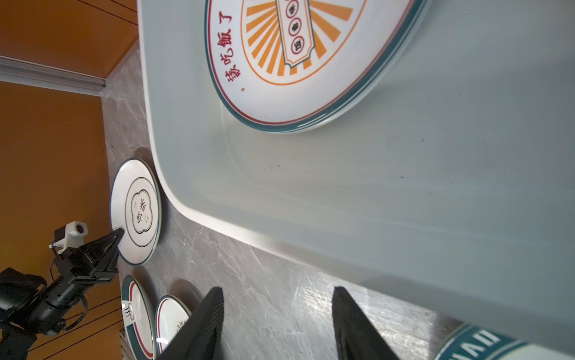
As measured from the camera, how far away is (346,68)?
14.2 cm

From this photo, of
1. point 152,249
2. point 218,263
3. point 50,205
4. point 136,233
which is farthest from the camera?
point 50,205

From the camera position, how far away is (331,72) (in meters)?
0.150

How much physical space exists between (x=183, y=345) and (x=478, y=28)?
194 millimetres

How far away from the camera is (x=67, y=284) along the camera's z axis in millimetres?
373

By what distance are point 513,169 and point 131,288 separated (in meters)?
0.688

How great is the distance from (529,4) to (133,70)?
1.860 ft

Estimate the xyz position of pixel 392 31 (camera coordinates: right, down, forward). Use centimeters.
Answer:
(5.6, -7.5, 11.7)

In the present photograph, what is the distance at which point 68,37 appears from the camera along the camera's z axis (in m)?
0.428

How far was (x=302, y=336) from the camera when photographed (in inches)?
8.67

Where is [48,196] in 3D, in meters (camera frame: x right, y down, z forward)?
(-0.629, 0.041, 0.528)

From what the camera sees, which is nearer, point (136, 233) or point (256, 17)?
point (256, 17)

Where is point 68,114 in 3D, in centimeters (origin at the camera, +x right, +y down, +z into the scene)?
(-61.6, -17.3, 56.4)

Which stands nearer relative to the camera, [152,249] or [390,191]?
[390,191]

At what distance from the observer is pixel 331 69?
15.1 cm

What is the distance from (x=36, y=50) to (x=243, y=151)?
62.5 cm

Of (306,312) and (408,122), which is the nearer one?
(408,122)

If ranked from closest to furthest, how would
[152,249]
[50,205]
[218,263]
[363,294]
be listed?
[363,294], [218,263], [152,249], [50,205]

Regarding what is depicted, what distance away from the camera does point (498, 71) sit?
12.0 cm

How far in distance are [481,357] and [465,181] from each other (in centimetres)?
9.5

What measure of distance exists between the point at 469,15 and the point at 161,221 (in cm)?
47.4

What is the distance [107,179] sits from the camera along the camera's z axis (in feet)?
2.024

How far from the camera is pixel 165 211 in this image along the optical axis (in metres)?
0.395
